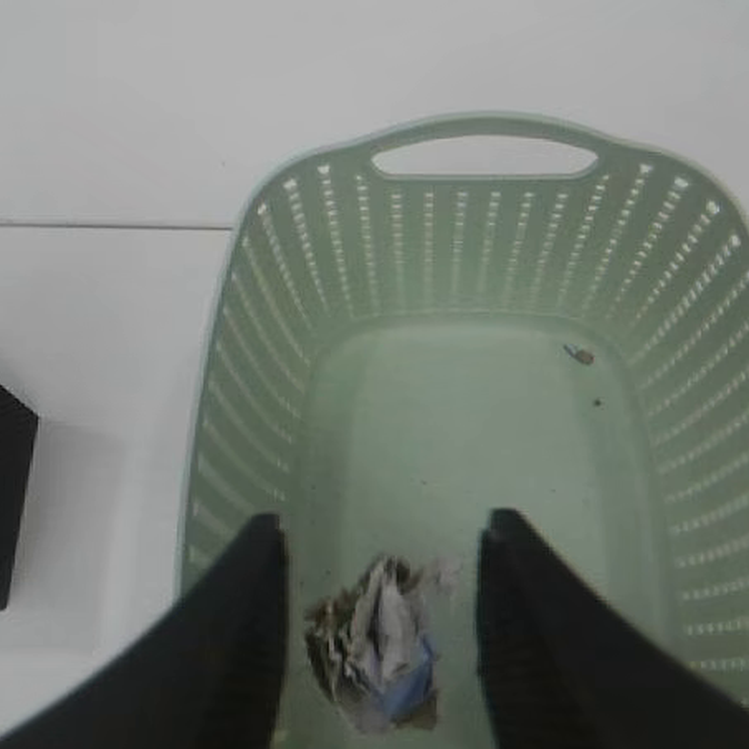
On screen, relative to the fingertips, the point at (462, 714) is lower.
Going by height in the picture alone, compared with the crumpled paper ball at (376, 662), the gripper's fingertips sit higher.
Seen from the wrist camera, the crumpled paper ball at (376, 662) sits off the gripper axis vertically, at 12 cm down.
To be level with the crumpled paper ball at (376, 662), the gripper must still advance 9 cm.
